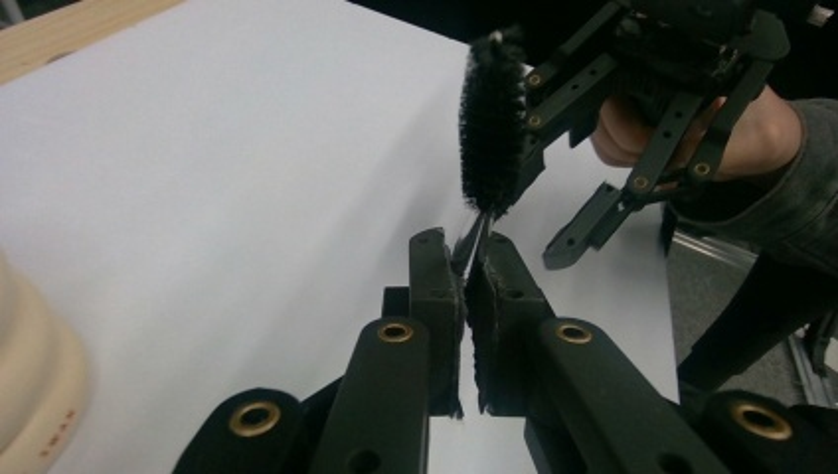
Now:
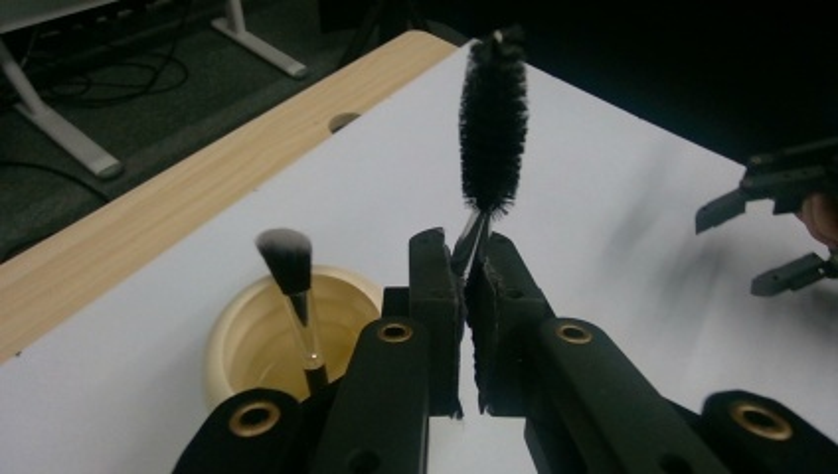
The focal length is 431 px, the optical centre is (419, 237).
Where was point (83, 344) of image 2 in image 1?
out of view
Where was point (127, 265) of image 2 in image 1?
out of view
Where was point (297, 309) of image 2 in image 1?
out of view
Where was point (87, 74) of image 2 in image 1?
out of view
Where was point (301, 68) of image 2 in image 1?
hidden
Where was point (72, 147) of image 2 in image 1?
out of view
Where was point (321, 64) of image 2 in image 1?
hidden
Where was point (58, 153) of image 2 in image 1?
out of view
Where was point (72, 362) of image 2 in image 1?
out of view
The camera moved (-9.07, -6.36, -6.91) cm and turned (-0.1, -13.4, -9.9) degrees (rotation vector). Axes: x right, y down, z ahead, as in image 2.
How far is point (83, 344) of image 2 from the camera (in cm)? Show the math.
Match in image 1: out of view, so can't triangulate
Estimated depth ≈ 28.9 cm
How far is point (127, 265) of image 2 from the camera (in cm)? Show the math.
Match in image 1: out of view, so can't triangulate
Estimated depth ≈ 35.4 cm
